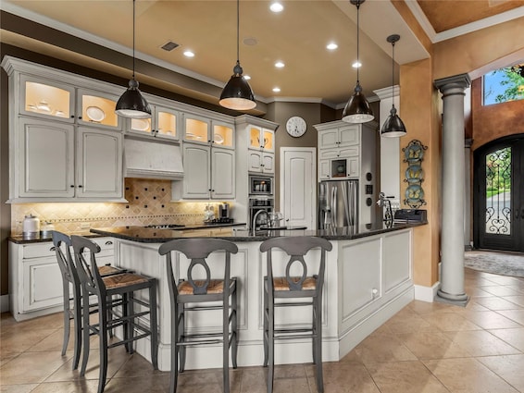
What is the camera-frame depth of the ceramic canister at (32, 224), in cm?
356.8
